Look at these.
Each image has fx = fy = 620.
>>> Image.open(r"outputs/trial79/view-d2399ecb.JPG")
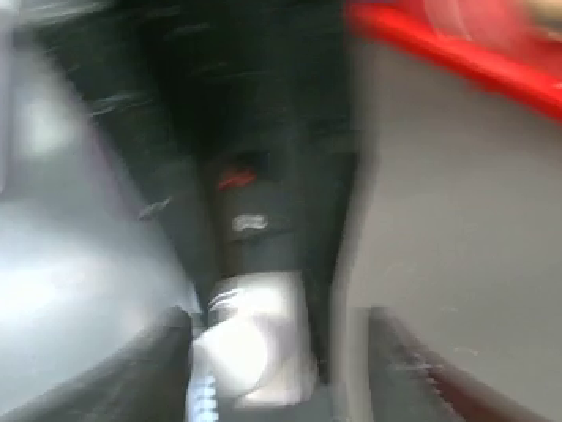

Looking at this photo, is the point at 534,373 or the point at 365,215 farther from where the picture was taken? the point at 365,215
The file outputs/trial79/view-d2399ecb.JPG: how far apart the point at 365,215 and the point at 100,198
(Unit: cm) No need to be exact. 28 centimeters
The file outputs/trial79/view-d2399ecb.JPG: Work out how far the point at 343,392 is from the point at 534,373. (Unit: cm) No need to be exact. 15 centimeters
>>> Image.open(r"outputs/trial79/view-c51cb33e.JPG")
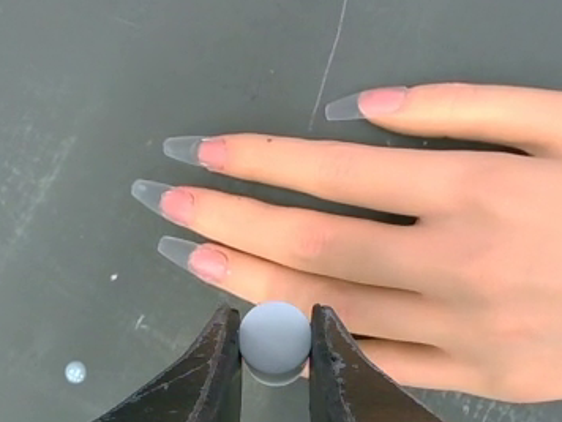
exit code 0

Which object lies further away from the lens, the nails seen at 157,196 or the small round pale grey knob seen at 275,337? the nails
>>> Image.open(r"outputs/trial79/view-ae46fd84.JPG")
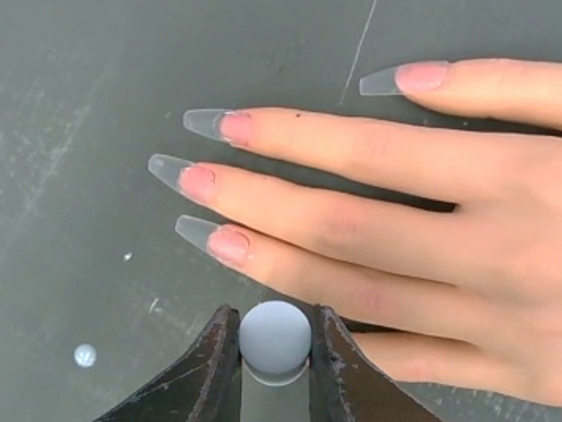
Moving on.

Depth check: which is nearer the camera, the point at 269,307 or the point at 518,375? the point at 269,307
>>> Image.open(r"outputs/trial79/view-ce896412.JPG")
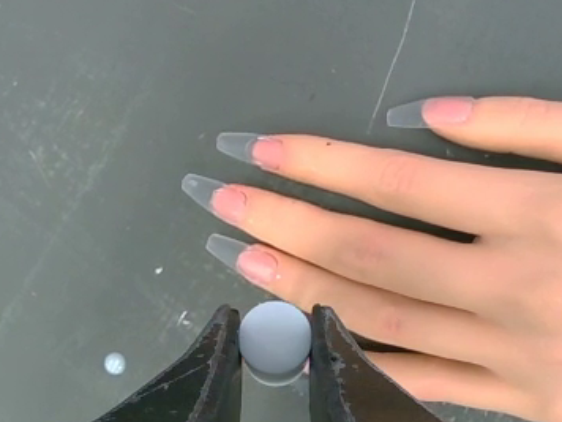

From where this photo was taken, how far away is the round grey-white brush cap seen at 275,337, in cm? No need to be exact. 13 centimeters
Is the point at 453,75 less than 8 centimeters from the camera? no
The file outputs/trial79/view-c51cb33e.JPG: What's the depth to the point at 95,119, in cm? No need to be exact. 20 centimeters
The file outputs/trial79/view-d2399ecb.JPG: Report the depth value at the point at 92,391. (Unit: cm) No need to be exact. 9 centimeters
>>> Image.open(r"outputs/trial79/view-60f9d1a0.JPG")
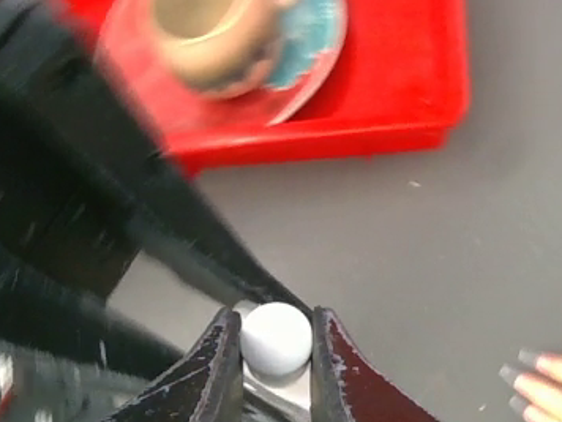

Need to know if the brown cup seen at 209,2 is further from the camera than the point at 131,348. yes
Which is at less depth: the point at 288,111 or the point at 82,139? the point at 82,139
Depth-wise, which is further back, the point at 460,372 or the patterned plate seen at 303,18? the patterned plate seen at 303,18
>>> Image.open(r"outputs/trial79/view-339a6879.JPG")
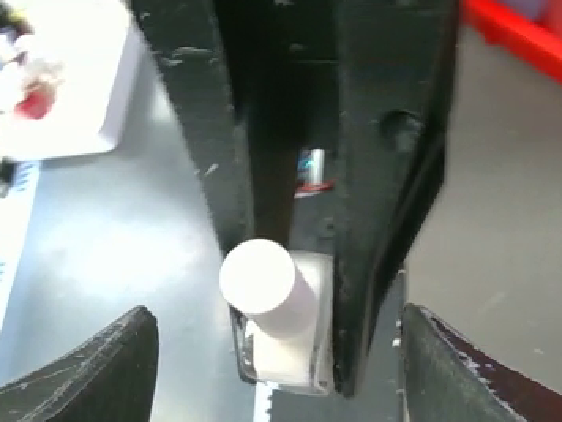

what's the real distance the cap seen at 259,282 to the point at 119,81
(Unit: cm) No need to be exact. 65 centimeters
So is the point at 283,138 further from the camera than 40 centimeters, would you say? no
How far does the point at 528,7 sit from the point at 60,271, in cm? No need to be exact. 55 centimeters
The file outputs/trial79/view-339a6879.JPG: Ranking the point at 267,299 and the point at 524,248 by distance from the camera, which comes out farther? the point at 524,248
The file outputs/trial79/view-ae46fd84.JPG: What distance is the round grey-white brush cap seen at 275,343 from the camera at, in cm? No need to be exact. 13 centimeters
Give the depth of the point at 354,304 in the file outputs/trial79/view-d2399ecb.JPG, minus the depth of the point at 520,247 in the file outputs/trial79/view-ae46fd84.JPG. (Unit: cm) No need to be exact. 38 centimeters
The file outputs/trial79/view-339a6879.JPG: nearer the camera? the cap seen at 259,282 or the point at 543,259 the cap seen at 259,282
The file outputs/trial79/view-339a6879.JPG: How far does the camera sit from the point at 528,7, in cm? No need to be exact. 54 centimeters
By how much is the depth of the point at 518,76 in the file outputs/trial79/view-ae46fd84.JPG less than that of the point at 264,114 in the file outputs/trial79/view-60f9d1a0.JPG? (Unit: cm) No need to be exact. 35 centimeters
